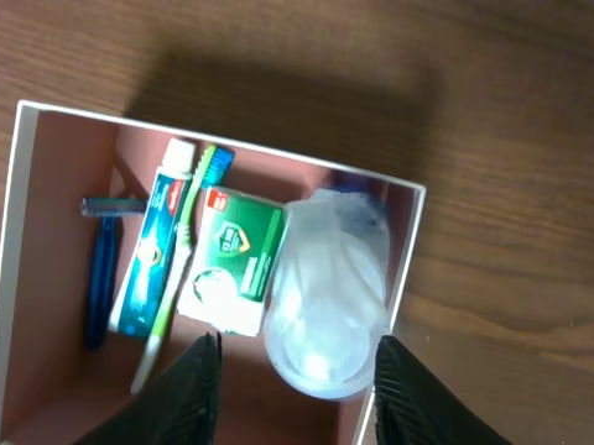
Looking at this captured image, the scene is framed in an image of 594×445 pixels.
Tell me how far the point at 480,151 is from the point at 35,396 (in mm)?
318

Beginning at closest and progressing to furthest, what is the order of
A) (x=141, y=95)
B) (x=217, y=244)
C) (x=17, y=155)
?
(x=17, y=155)
(x=217, y=244)
(x=141, y=95)

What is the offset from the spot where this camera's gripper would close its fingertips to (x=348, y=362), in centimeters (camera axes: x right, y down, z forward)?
(1.4, 0.4, 1.6)

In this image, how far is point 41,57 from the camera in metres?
0.272

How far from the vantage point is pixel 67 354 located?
0.272m

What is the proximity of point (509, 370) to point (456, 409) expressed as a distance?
0.845 feet

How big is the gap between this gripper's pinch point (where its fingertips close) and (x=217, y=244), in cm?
16.3

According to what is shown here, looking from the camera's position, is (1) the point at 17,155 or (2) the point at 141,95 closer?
(1) the point at 17,155

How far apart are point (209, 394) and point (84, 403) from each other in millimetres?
238

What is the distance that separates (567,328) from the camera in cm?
26.9

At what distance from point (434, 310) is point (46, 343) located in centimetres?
25.1

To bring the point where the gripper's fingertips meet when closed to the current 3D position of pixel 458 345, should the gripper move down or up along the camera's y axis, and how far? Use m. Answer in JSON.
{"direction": "down", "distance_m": 0.051}

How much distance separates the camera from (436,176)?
263mm

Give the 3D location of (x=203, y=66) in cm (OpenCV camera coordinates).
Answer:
(-6.2, -10.4, 26.5)

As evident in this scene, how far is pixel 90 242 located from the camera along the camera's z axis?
27.1 cm

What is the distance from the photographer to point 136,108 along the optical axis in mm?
272

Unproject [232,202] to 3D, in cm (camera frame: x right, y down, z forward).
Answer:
(-4.0, -1.3, 24.7)

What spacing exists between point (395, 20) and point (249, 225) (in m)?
0.159

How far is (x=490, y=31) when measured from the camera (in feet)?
0.816

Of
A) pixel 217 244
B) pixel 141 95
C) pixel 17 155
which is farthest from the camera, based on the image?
pixel 141 95

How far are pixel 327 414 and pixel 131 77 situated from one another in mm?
270

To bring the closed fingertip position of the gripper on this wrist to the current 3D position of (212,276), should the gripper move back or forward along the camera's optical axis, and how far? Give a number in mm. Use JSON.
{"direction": "forward", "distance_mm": 157}

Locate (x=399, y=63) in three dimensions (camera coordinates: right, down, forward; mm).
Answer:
(65, -102, 255)

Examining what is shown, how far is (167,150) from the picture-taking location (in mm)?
255

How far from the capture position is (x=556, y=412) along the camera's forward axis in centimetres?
27.8

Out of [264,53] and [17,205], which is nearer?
[17,205]

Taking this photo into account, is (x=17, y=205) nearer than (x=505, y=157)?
Yes
